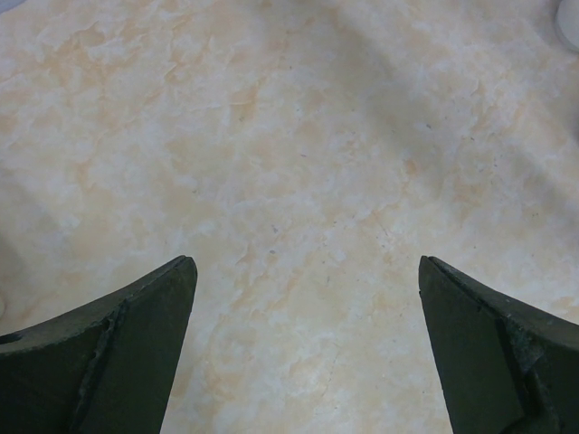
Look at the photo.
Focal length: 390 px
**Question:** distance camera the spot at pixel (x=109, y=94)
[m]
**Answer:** About 0.454 m from the camera.

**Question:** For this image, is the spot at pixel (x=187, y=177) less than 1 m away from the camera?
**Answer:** Yes

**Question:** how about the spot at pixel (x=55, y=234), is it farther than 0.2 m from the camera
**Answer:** Yes

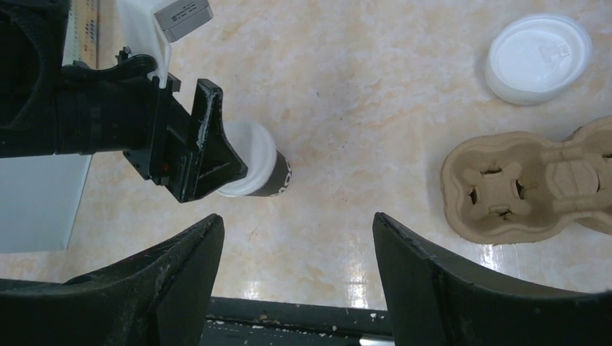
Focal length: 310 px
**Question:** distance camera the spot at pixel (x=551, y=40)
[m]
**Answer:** About 0.343 m from the camera.

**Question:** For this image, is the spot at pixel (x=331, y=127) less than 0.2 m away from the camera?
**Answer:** No

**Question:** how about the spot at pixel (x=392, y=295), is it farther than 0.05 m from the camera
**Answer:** Yes

